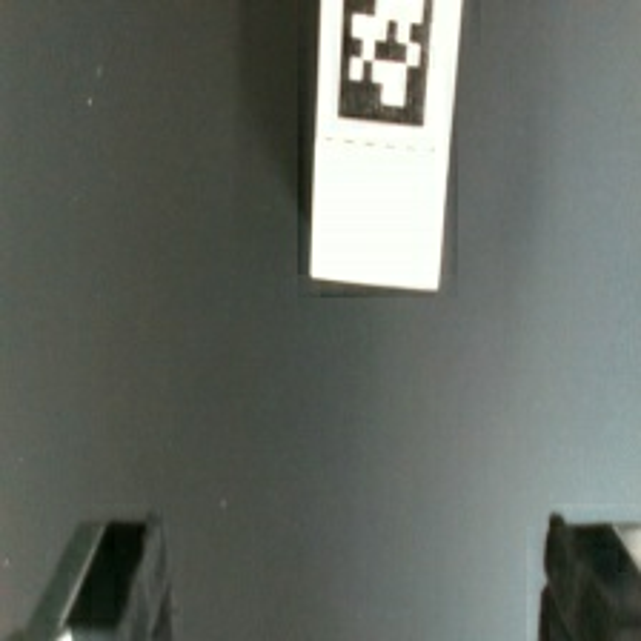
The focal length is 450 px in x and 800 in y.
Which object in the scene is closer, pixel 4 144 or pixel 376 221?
pixel 376 221

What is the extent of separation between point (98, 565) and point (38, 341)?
8.9 cm

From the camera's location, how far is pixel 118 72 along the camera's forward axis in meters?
0.13

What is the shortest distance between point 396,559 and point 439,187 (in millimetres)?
79

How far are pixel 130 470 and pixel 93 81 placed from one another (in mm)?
69

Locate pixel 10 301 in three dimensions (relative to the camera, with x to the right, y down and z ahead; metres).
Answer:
(-0.097, -0.002, 0.140)

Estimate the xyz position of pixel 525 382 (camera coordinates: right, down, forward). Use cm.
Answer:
(6.3, 1.2, 14.3)

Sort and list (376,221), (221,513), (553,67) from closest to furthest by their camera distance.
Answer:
1. (376,221)
2. (553,67)
3. (221,513)

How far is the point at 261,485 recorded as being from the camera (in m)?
0.15

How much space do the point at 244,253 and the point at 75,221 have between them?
0.05m

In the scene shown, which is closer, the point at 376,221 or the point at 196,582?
the point at 376,221

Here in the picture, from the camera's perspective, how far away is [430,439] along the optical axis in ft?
0.48

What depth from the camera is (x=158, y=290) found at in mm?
139

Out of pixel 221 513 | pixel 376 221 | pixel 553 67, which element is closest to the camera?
pixel 376 221

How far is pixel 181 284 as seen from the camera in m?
0.14

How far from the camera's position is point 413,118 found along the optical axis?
103 millimetres

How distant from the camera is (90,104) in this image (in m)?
0.13

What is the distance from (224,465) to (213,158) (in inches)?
2.18

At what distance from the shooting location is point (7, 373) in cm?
14.3

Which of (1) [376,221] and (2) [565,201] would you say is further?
(2) [565,201]

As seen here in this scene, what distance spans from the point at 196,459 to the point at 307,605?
47mm

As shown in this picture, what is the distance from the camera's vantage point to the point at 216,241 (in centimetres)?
13.7

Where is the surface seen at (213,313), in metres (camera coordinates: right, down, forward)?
(-0.035, 0.000, 0.140)
